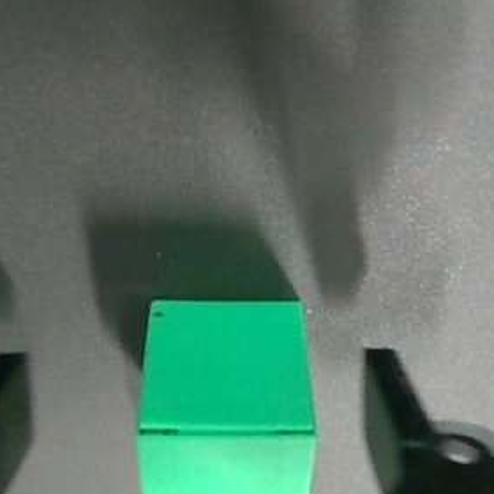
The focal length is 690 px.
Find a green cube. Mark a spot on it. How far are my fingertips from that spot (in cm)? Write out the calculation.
Where the fingertips would meet: pixel (199, 405), depth: about 16.4 cm
Green cube: pixel (226, 413), depth: about 13.0 cm
Forward = object depth - fingertip depth = 13.0 - 16.4 = -3.4 cm
Right of the fingertips: about 0.7 cm
Down from the fingertips: about -1.1 cm
Distance = sqrt(forward^2 + right^2 + down^2) = sqrt((-3.4)^2 + 0.7^2 + (-1.1)^2) = 3.6 cm
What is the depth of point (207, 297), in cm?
15.2
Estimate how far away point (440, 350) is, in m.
0.16
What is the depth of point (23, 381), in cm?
15.0
